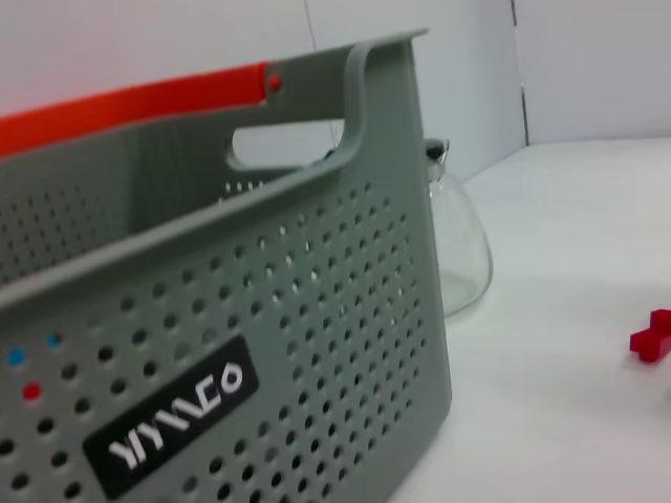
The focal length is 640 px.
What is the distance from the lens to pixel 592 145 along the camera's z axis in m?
0.836

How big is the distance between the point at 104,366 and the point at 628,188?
600mm

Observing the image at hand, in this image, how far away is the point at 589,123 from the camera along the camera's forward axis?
0.856m

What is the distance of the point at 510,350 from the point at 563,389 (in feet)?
0.171

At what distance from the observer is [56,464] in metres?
0.165

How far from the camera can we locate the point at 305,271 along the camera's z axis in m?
0.228

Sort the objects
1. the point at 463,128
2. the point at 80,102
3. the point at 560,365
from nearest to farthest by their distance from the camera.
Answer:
1. the point at 560,365
2. the point at 80,102
3. the point at 463,128

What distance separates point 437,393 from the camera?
311 millimetres

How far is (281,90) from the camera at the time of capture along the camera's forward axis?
375mm

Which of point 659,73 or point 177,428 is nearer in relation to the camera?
point 177,428

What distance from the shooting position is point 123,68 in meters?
0.451

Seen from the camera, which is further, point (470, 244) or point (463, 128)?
point (463, 128)

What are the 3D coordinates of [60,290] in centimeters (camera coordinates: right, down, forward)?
(-6.7, 0.9, 16.0)

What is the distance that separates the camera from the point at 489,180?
2.568 feet

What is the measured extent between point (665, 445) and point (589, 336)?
108mm

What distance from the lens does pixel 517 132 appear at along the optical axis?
2.916 feet

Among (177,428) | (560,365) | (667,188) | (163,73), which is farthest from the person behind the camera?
(667,188)

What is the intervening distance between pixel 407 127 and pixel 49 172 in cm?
24.7

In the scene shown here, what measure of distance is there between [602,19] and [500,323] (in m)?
0.552

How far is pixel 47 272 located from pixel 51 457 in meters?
0.048

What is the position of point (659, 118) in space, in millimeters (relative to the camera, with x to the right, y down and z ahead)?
(413, -171, 805)

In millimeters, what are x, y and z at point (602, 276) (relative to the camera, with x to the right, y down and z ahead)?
(198, 15, 467)
